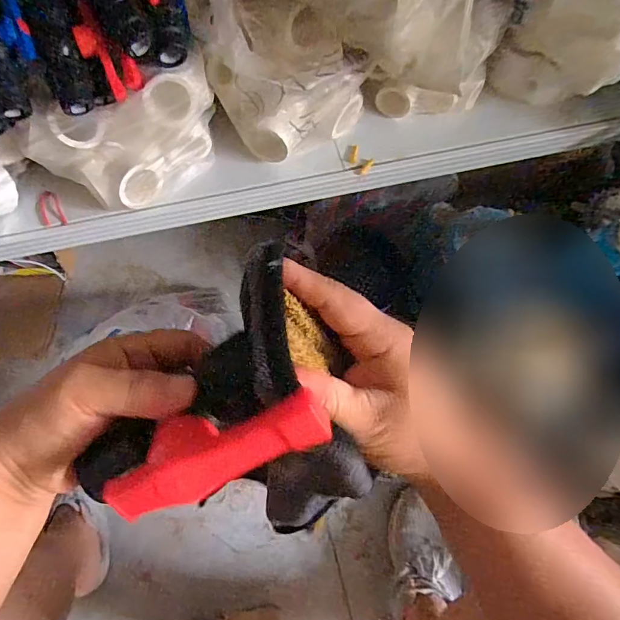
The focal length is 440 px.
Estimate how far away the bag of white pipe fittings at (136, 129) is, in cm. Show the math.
Opposite edges: (25, 157), (211, 91)
True span ≈ 25.4 cm
Span in the image = √((211 − 25)² + (157 − 91)²) = 197 px
Depth = focal length × true span / span in the image = 440 × 25.4 / 197 = 56.7 cm
